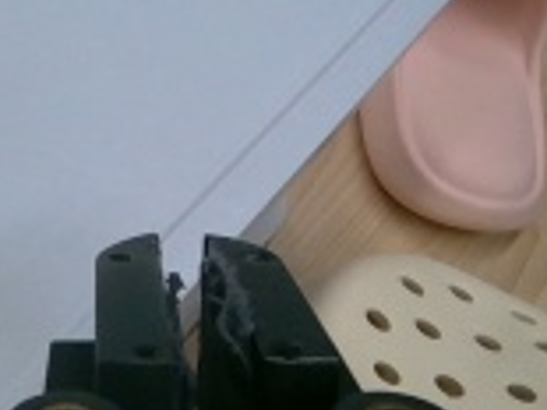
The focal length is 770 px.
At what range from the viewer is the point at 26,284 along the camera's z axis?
0.129 metres

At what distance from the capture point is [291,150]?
0.513 feet

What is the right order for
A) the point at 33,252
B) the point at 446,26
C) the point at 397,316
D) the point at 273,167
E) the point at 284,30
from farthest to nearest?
the point at 446,26, the point at 397,316, the point at 284,30, the point at 273,167, the point at 33,252

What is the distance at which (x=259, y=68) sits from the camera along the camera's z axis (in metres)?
0.168

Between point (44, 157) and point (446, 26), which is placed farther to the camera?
point (446, 26)

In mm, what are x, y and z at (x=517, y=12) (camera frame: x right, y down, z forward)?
(120, -97, 441)

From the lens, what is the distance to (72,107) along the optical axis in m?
0.149

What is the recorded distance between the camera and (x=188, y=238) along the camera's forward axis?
13.0 centimetres

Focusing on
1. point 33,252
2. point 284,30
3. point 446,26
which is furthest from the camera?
point 446,26

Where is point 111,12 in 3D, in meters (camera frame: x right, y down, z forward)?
(-0.034, -0.041, 0.163)

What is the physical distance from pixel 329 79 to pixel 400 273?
14.8 cm

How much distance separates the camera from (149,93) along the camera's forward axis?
15.6cm

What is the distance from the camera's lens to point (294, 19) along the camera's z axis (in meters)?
0.178

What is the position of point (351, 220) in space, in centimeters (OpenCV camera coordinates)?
(3.5, 0.8, 38.0)

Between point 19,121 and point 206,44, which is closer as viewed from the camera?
point 19,121

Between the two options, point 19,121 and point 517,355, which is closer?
point 19,121

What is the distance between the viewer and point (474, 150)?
385 mm

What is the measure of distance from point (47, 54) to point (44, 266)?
0.047m

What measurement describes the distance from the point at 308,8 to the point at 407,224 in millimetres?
224

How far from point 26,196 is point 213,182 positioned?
36mm

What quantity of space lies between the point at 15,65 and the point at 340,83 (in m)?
0.068

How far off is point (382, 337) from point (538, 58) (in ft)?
0.722

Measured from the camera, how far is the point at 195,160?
0.496 ft
